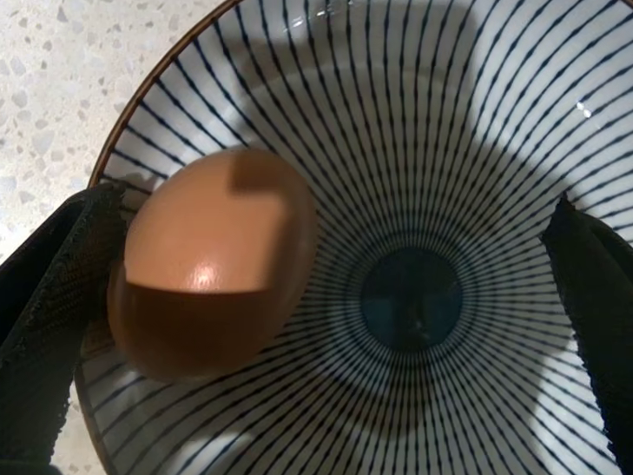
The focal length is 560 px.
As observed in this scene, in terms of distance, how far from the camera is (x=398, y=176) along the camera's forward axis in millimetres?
169

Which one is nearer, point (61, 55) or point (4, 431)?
point (4, 431)

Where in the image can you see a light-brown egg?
(213, 260)

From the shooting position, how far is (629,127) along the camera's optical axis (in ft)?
0.534

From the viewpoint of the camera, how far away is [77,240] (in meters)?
0.099

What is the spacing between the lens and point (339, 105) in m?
0.162

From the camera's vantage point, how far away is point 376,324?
17.1cm

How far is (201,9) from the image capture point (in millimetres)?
158

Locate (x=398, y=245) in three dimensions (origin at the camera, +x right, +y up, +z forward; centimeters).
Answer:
(2.4, -0.2, 17.2)

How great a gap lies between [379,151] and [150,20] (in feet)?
0.248

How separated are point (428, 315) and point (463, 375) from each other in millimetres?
21

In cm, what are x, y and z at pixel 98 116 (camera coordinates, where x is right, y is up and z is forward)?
(-6.2, 3.4, 15.4)

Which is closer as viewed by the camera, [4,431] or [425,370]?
[4,431]

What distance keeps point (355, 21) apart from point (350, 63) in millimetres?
11

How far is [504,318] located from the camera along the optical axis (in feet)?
0.577

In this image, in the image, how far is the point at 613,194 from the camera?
0.170 metres

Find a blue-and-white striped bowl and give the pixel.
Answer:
(503, 84)

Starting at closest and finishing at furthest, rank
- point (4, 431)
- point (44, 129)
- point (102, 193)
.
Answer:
point (4, 431)
point (102, 193)
point (44, 129)
